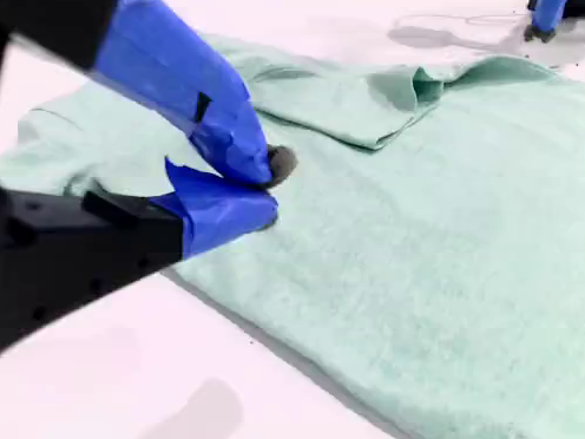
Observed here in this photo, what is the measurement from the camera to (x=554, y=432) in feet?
0.368

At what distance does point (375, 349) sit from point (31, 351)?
95 mm

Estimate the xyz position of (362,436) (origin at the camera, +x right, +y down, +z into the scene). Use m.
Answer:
(0.017, 0.057, 0.124)

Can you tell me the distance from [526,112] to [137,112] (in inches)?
7.73

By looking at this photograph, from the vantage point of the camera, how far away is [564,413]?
0.382 feet

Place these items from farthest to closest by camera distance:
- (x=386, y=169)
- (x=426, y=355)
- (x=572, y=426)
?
(x=386, y=169) > (x=426, y=355) > (x=572, y=426)

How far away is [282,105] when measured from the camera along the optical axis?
0.258m

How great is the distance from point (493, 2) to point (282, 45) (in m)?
0.222

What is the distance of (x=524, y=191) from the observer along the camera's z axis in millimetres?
191

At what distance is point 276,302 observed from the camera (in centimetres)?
15.4

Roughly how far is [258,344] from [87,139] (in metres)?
0.156

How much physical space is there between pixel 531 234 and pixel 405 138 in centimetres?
8.4

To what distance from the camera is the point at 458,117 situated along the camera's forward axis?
24.5 cm

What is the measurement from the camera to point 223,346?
0.148 metres

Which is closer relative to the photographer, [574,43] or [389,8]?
[574,43]

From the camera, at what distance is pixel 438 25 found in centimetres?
40.2

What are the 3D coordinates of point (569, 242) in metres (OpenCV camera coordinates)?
(0.092, 0.008, 0.166)

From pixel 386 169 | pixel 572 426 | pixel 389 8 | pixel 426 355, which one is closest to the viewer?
pixel 572 426

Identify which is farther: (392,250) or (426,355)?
(392,250)

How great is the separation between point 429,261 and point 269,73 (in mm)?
170

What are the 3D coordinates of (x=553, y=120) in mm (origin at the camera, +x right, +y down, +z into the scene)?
(124, -52, 234)

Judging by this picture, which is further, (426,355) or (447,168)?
(447,168)

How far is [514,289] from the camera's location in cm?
15.0
